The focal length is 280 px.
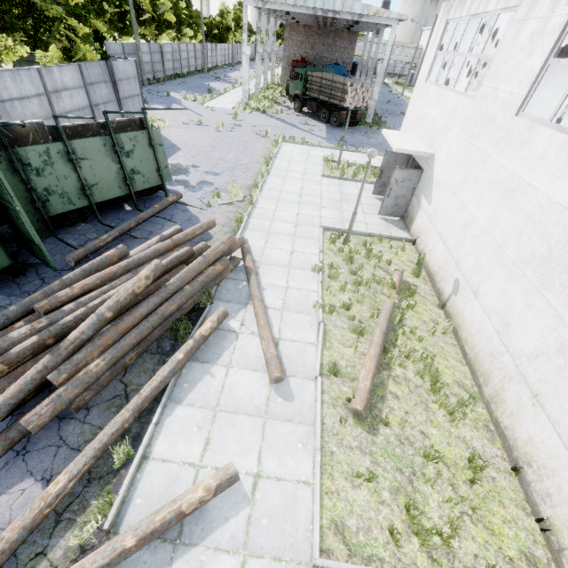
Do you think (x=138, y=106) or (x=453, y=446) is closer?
(x=453, y=446)

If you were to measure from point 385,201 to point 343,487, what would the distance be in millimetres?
11073

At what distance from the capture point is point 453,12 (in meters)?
11.1

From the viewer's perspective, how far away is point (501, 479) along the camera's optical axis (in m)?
5.25

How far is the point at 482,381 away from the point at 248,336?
5588 millimetres

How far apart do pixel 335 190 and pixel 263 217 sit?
521cm

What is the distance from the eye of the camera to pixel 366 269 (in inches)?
388

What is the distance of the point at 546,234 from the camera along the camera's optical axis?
5.46 m

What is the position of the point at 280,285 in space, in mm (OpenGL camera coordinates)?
(-123, -41, -8734)

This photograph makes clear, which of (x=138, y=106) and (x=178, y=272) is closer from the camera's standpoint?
(x=178, y=272)

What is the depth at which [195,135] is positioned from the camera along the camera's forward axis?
782 inches

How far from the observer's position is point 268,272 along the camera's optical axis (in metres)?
9.14

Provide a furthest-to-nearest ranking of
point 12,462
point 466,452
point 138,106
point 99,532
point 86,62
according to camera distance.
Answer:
point 138,106 > point 86,62 > point 466,452 > point 12,462 > point 99,532

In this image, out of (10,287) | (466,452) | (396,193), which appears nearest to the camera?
(466,452)

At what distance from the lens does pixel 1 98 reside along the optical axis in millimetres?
10805

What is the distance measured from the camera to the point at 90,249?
8.38 m

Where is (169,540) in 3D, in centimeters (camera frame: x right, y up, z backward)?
(-167, -377, -417)

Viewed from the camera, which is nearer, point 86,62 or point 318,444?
point 318,444

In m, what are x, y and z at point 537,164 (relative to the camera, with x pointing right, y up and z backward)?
(5.28, 2.49, -5.92)

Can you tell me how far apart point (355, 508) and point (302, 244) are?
789cm

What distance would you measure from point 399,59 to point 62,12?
8031 cm

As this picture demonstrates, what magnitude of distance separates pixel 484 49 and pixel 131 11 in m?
35.4

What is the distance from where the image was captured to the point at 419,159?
1220 centimetres
